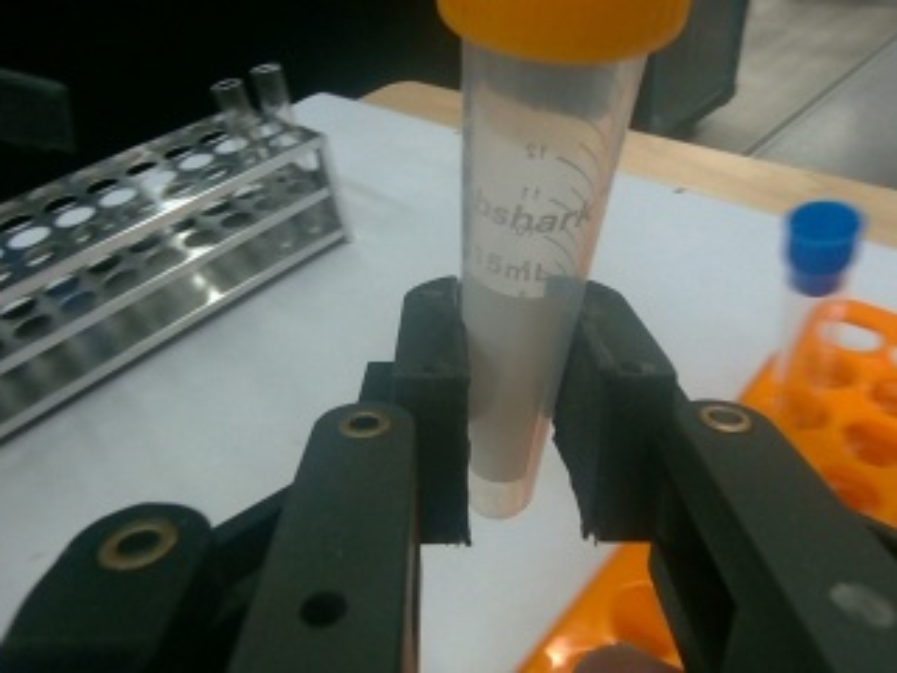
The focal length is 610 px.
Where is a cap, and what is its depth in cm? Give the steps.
Position in the image: (825, 220)
Edges: (819, 296), (826, 204)
Size in the image = sqrt((826 - 819)^2 + (296 - 204)^2) = 92 px
Real size: about 2.2 cm
Distance from the camera = focal length * real size / size in the image = 610 * 2.2 / 92 = 14.6 cm
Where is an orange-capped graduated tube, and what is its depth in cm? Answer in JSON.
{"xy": [553, 54], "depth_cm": 5.2}
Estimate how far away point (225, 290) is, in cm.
35.2
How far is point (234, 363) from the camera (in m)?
0.324
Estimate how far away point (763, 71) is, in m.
2.277
